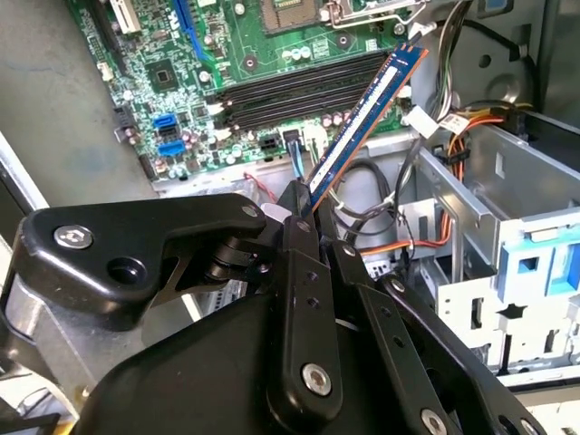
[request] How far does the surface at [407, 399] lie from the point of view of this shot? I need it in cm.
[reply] 6.5
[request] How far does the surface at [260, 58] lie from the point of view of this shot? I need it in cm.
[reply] 28.3
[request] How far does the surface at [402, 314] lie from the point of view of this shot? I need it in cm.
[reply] 10.5
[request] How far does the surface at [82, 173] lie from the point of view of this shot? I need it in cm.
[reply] 24.8
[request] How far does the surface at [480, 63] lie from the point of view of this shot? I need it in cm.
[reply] 29.5
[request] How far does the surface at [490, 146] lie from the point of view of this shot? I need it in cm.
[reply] 27.8
